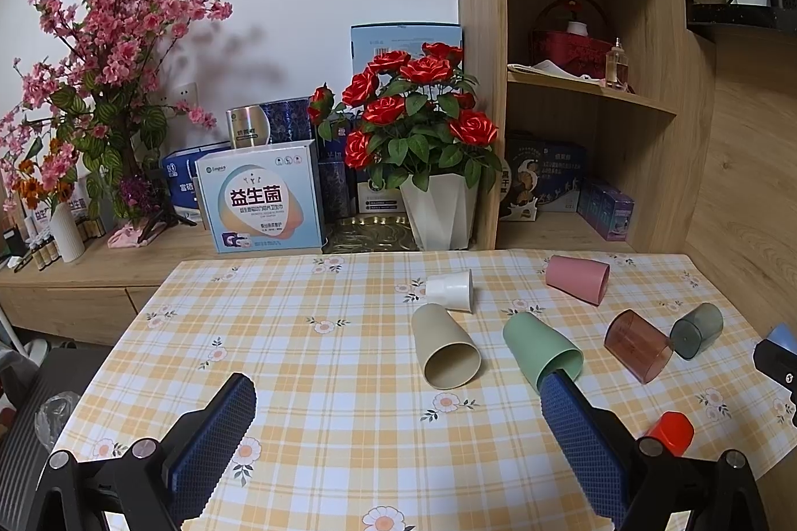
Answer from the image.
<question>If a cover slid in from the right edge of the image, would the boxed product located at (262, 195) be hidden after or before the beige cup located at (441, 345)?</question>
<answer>after</answer>
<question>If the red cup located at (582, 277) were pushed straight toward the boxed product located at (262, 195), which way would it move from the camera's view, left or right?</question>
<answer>left</answer>
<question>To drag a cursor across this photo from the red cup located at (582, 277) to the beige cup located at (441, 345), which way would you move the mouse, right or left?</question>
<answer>left</answer>
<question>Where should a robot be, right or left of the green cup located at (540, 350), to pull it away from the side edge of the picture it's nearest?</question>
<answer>left</answer>
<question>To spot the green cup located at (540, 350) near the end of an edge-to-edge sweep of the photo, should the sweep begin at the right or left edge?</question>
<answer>left</answer>
